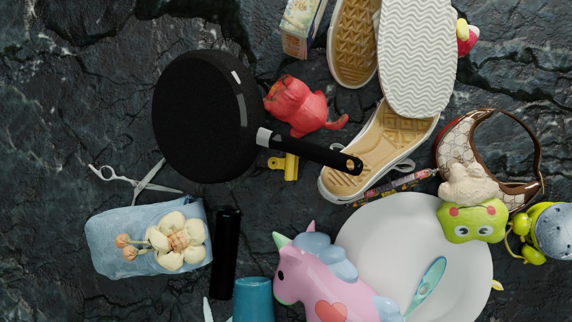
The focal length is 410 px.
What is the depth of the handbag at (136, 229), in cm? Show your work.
Edge pixels: (90, 251), (208, 229)
Actual span across the line of sight ≈ 18.6 cm
Apparent span = √((208 − 90)² + (251 − 229)²) = 120 px
Depth = focal length × actual span / apparent span = 410 × 18.6 / 120 = 63.6 cm
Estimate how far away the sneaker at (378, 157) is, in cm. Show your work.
Edge pixels: (321, 195), (439, 113)
Actual span across the line of sight ≈ 21.4 cm
Apparent span = √((439 − 321)² + (195 − 113)²) = 144 px
Depth = focal length × actual span / apparent span = 410 × 21.4 / 144 = 60.9 cm
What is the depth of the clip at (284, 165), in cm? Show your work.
Edge pixels: (267, 164), (298, 164)
Actual span across the line of sight ≈ 5.0 cm
Apparent span = 298 − 267 = 31 px
Depth = focal length × actual span / apparent span = 410 × 5.0 / 31 = 66.1 cm
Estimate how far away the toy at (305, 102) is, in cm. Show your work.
Edge pixels: (282, 75), (339, 129)
Actual span across the line of sight ≈ 11.8 cm
Apparent span = √((339 − 282)² + (129 − 75)²) = 79 px
Depth = focal length × actual span / apparent span = 410 × 11.8 / 79 = 61.2 cm
